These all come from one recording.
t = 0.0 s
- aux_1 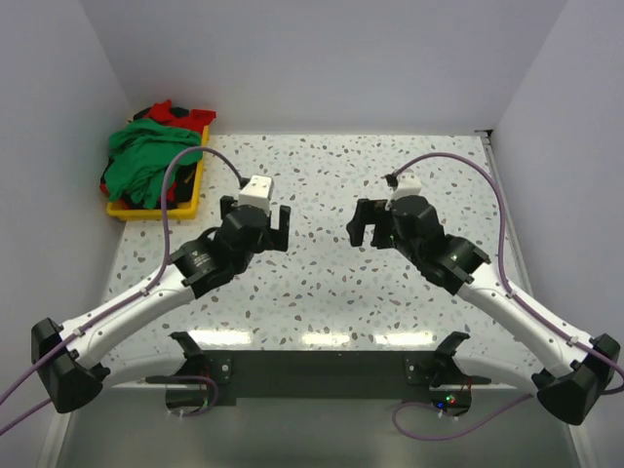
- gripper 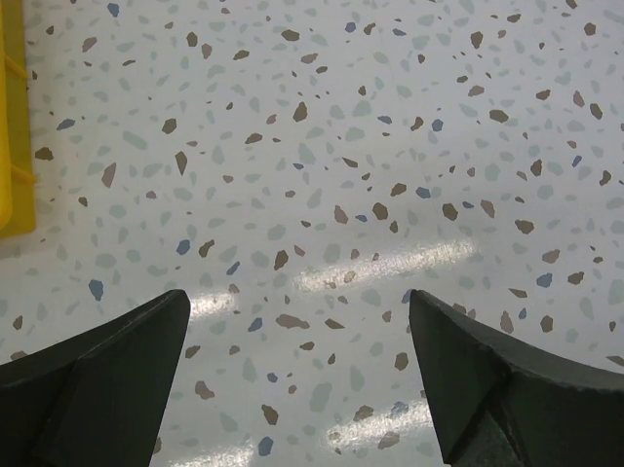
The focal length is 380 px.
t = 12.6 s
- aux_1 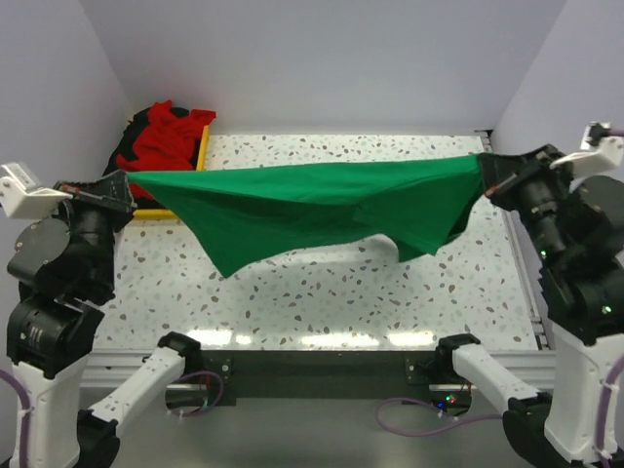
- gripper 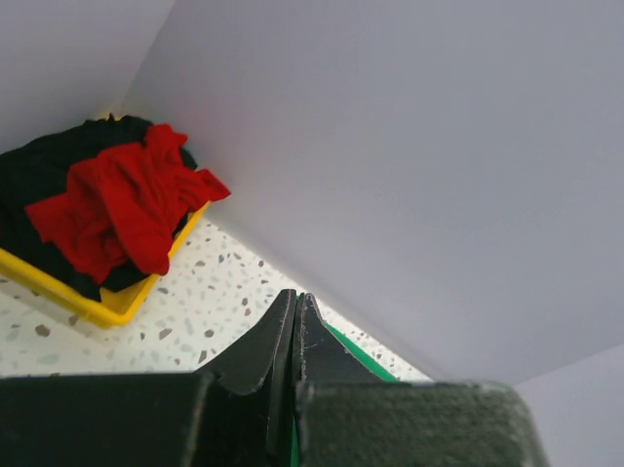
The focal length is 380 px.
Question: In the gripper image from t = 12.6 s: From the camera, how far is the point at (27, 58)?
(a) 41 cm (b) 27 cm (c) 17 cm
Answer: (a)

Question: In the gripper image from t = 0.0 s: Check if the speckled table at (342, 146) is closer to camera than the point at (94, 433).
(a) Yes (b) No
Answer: (b)

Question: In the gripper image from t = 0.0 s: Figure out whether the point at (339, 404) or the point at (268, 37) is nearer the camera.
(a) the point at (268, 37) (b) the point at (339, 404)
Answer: (b)

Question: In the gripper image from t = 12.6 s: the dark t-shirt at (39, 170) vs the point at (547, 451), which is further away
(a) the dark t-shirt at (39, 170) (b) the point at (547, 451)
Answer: (b)

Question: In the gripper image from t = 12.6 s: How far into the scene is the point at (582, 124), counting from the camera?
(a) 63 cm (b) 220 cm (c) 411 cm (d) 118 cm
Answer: (a)

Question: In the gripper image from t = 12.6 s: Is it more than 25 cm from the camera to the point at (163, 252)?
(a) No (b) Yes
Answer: (b)

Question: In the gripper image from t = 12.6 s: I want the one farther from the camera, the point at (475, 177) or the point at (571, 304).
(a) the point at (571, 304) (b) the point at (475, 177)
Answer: (a)

